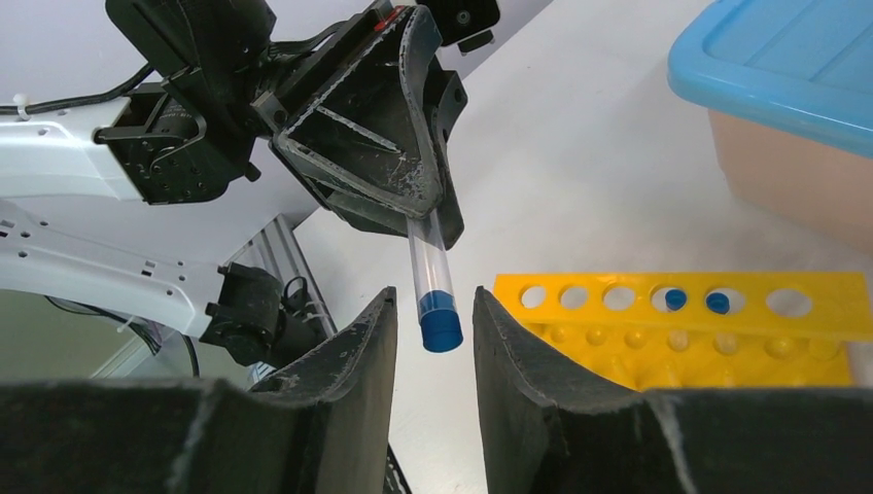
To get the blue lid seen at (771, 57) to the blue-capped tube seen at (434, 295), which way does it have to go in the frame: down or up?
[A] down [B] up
A

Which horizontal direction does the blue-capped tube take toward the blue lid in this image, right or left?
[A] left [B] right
B

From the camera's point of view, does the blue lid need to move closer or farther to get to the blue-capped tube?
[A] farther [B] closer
B

